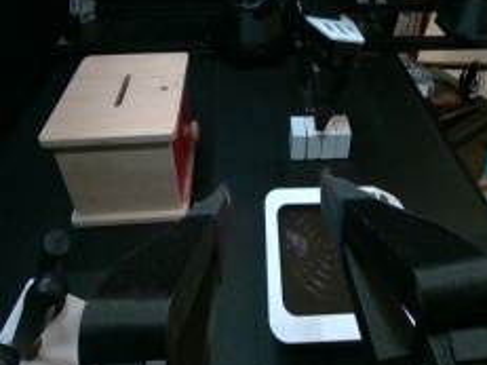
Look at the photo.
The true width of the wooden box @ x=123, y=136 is 20.0 cm.
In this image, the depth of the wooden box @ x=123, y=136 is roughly 36.9 cm.
